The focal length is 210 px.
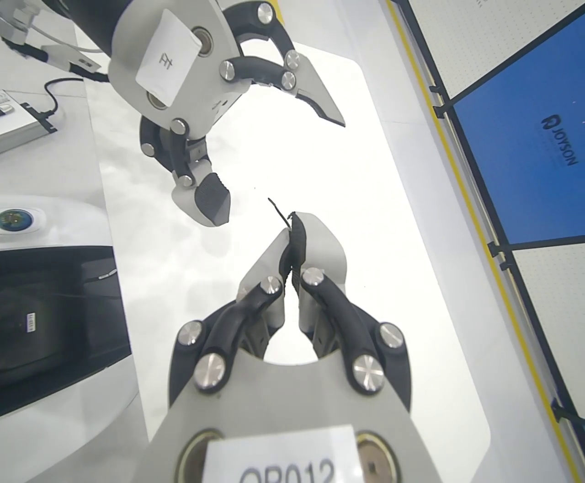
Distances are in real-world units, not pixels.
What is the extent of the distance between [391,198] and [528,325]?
6.495ft

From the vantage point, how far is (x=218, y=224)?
167mm

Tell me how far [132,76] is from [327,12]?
6.788 feet

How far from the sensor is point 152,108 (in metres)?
0.123

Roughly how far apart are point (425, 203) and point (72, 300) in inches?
69.58

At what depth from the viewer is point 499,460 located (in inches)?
48.25

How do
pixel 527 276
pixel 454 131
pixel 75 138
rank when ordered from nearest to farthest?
pixel 75 138
pixel 527 276
pixel 454 131

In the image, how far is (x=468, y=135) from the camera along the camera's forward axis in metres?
1.722

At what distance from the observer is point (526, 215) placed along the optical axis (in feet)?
4.812

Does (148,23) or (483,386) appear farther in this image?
(483,386)

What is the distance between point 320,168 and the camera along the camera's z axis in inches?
15.61

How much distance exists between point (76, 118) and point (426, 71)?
247.6 centimetres

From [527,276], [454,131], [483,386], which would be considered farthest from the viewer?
[454,131]

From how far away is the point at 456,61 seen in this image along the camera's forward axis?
5.733ft

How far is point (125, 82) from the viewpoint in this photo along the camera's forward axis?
0.376 ft

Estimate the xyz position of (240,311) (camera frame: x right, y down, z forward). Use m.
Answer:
(-0.024, 0.031, 0.074)

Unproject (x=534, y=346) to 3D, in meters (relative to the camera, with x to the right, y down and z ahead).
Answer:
(1.711, 0.886, 1.513)

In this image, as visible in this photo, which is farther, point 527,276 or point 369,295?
point 527,276

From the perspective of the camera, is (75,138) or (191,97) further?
(75,138)

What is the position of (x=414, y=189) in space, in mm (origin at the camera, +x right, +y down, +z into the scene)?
(797, -276, 1481)

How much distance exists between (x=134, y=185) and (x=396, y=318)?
490 millimetres

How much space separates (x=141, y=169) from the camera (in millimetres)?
276

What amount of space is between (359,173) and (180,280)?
1.233 feet
